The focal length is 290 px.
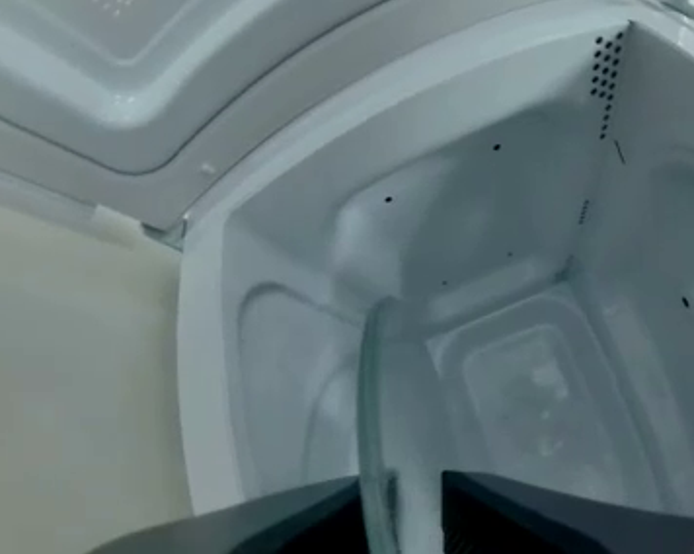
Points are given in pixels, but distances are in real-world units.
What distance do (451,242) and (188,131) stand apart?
6.77 inches

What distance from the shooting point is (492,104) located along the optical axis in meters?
0.099

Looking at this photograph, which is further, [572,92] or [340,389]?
[340,389]

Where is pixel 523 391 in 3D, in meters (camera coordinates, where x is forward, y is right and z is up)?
(0.244, 0.175, -0.113)

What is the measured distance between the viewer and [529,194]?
16.4cm

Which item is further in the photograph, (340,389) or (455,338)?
(455,338)

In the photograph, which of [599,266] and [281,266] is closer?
[281,266]

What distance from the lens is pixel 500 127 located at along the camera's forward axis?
11.8 cm

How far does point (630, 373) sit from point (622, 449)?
82mm

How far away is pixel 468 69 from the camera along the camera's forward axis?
0.088m

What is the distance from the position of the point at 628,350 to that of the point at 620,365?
2.6 cm

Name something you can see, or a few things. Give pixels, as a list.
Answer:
- turntable plate (392, 482)

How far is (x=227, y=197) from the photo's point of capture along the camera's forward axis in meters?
0.122

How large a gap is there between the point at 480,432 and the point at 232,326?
266 mm

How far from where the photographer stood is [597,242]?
17.0cm

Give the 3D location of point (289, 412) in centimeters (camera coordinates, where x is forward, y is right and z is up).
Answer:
(10.6, -2.4, -5.0)

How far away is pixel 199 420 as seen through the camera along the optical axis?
8.8 centimetres

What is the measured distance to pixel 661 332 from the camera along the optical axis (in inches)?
4.97
